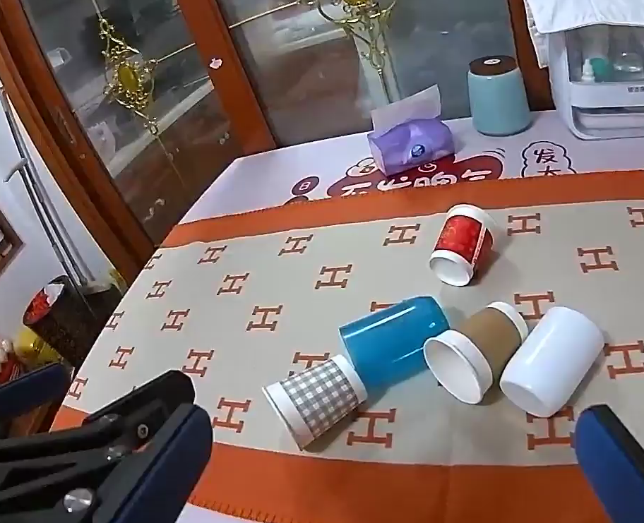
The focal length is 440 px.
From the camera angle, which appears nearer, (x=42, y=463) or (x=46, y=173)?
(x=42, y=463)

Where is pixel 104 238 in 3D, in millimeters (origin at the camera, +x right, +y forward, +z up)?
(-812, 1456, 89)

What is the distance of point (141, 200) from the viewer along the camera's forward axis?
1487 millimetres

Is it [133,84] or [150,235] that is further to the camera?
[150,235]

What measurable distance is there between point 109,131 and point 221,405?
1.163 metres

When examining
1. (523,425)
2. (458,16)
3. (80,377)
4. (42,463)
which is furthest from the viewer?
(458,16)

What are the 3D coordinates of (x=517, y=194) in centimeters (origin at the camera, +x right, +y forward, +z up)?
(28.1, 57.6, 10.1)

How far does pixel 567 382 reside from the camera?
1.005 feet

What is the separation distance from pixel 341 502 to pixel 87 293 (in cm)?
154.8

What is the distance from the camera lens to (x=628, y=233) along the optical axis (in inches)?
17.42

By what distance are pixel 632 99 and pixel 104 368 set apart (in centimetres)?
95.7

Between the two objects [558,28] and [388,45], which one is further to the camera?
[388,45]

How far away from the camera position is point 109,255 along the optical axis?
59.20 inches

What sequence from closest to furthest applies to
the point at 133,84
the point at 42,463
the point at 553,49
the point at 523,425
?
the point at 42,463, the point at 523,425, the point at 553,49, the point at 133,84

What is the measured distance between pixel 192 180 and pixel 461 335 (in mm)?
1089

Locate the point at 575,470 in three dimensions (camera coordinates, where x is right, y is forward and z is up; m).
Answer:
(0.204, 0.282, -0.175)

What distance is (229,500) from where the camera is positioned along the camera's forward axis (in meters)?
0.385

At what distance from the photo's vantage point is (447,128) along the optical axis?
0.699m

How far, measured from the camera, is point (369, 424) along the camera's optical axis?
1.304 feet

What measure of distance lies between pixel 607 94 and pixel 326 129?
0.628m

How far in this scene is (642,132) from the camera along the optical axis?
57.4cm

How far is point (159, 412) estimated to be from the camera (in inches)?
5.49

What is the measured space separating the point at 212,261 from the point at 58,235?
111.8 cm
